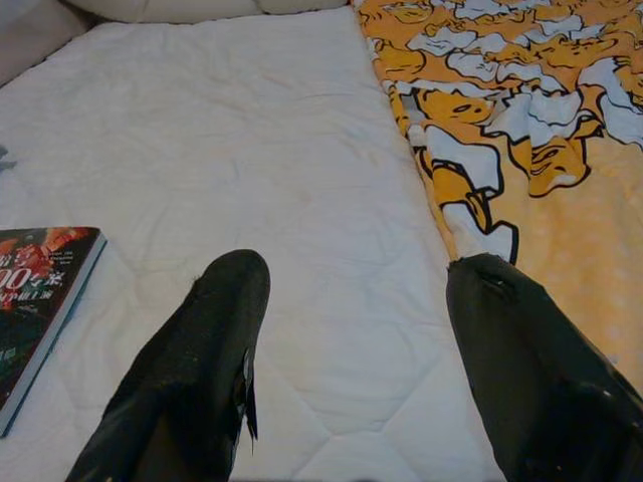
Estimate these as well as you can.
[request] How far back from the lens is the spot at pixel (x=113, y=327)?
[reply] I'd estimate 0.368 m.
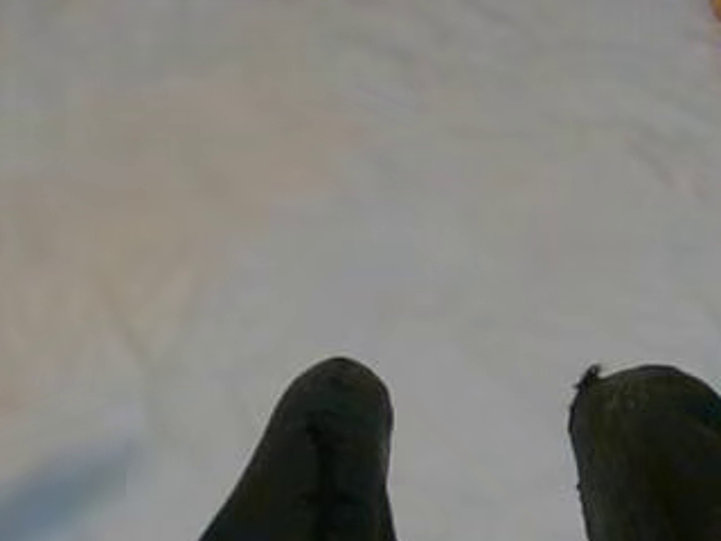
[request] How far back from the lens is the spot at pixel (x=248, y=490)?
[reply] I'd estimate 0.078 m.
